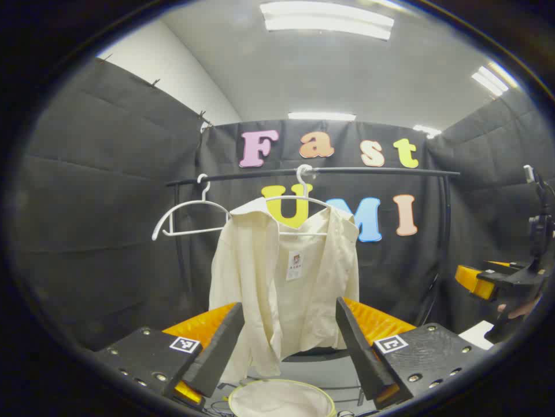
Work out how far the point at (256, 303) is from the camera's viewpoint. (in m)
about 0.349 metres
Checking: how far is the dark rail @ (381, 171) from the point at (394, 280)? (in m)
about 0.853 metres
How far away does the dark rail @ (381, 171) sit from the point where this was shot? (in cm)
about 45.2 centimetres
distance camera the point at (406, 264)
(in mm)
about 867 millimetres
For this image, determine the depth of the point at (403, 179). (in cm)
about 93.5 centimetres
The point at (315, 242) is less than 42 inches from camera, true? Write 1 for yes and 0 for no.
1
